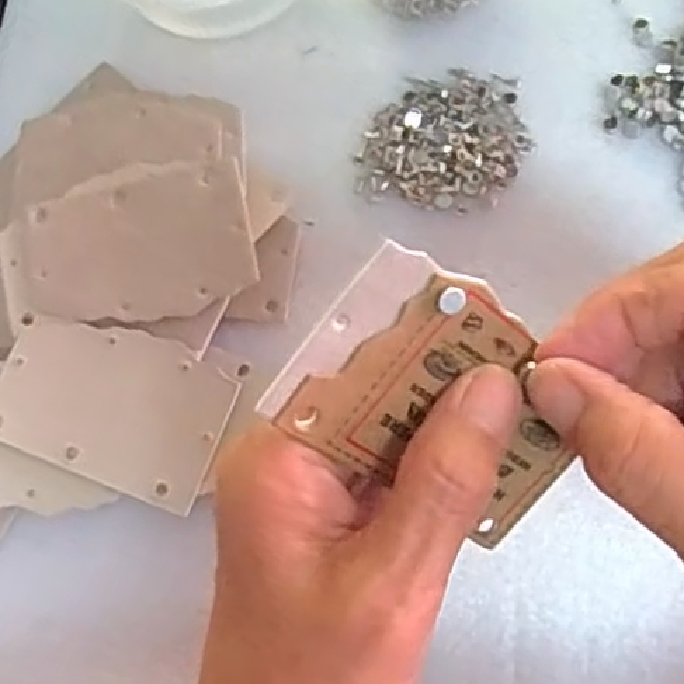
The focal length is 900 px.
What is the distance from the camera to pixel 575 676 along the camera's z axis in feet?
0.99

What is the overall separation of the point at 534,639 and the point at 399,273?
0.16 m

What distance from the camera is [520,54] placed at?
37.6 cm

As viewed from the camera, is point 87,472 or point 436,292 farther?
point 87,472

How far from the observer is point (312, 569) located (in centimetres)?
21.1

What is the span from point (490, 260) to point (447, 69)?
0.308 feet

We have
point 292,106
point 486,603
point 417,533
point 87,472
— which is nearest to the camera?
point 417,533

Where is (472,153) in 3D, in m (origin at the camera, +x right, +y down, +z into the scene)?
(0.053, -0.077, 0.359)

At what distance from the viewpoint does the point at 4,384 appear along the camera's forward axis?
345mm

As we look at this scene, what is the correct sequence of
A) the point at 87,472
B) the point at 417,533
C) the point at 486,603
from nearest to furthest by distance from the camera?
1. the point at 417,533
2. the point at 486,603
3. the point at 87,472

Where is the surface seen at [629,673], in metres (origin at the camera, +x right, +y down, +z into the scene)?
(0.094, 0.108, 0.296)

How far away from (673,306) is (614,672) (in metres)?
0.15

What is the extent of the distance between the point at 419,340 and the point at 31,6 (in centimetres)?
31.5

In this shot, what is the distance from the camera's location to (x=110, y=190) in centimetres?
35.4

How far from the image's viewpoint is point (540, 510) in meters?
0.32

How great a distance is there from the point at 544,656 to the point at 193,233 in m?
0.20

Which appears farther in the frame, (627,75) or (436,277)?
(627,75)

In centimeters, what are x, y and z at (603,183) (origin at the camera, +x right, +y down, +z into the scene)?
(10.4, -6.3, 35.0)

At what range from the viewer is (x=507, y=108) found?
1.200 ft

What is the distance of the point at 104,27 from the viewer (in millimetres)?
420

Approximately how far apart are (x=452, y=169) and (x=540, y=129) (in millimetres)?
40

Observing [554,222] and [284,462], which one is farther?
[554,222]

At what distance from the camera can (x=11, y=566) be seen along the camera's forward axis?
34.8 centimetres
